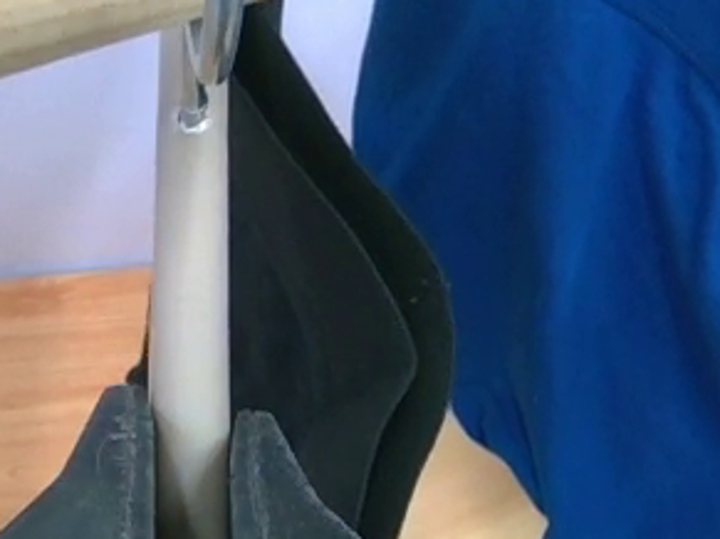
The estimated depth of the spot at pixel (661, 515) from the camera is 35.6 centimeters.
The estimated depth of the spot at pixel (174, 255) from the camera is 13.3 centimeters.
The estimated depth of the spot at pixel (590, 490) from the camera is 36.7 centimeters.
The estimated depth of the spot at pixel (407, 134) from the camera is 36.6 centimeters.
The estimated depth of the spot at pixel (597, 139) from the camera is 31.8 centimeters.
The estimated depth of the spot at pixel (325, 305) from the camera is 19.3 centimeters.
